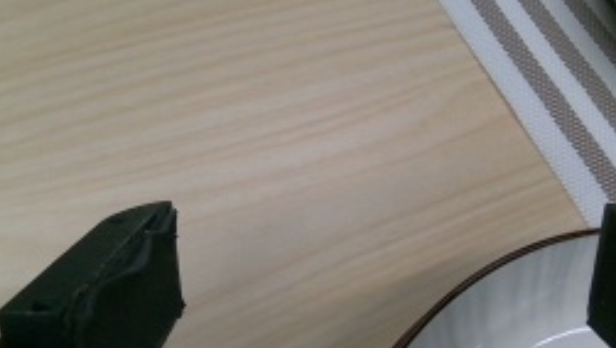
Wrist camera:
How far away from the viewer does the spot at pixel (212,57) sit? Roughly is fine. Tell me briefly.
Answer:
It's 19 centimetres away.
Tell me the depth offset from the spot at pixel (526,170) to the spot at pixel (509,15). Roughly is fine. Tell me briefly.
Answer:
Depth difference is 4 centimetres.
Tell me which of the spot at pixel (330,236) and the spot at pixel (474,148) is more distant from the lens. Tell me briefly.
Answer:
I think the spot at pixel (474,148).
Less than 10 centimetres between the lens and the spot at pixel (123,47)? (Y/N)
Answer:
N
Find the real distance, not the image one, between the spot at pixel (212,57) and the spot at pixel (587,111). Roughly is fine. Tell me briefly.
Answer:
Estimated: 15 centimetres.
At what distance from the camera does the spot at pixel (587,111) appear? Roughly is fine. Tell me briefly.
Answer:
21 centimetres.
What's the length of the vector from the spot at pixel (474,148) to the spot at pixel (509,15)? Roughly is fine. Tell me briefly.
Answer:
Best guess: 7 centimetres.
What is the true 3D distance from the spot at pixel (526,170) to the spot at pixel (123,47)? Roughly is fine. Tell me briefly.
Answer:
That's roughly 15 centimetres.
